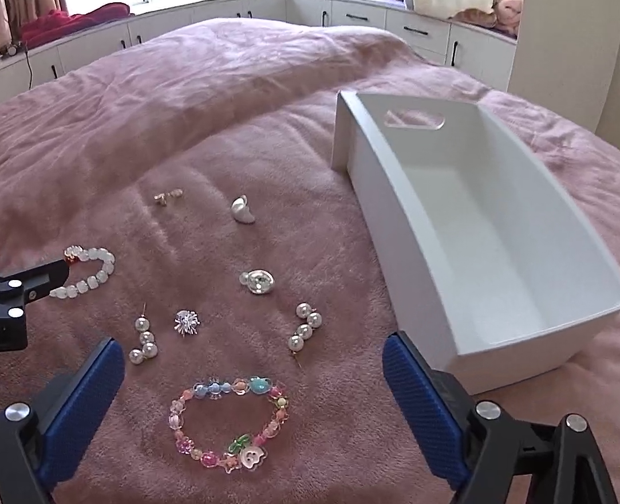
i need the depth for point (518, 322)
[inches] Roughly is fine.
Looks like 11in.

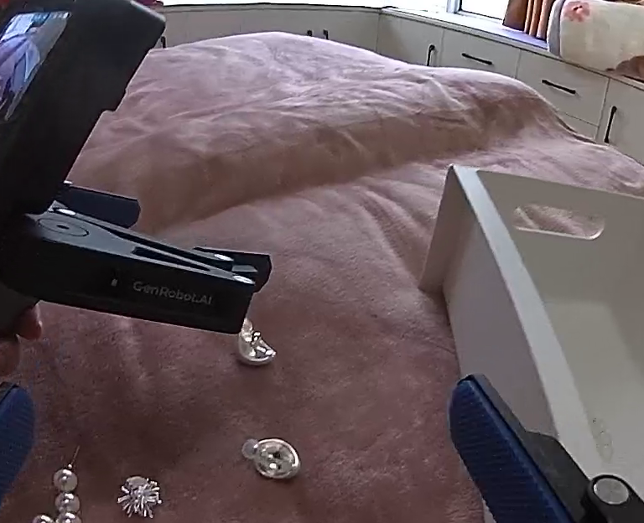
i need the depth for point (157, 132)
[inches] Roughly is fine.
Looks like 19in.

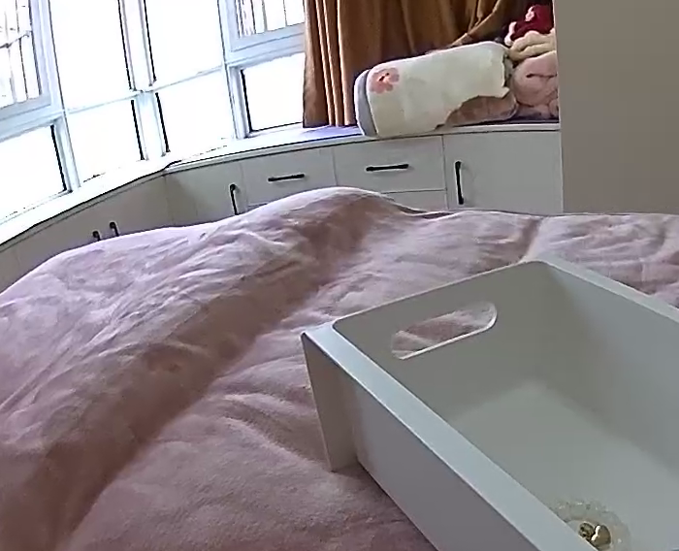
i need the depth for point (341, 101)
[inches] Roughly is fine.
Looks like 88in.

